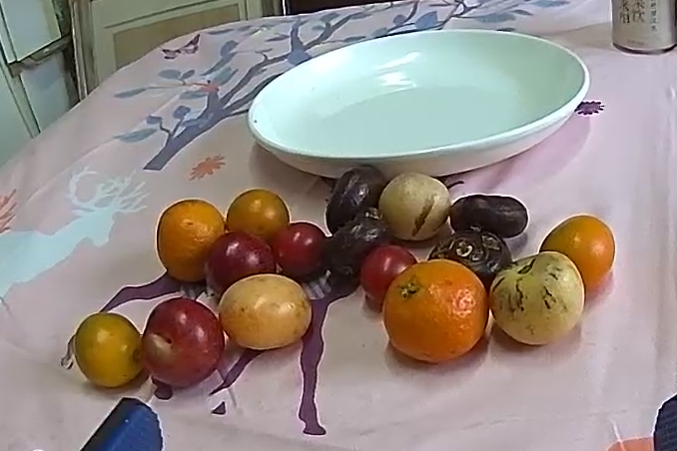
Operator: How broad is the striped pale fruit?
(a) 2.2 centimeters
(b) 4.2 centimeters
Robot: b
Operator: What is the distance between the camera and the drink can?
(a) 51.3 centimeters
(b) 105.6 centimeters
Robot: a
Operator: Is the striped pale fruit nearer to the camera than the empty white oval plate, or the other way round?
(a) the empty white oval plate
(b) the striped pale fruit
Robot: b
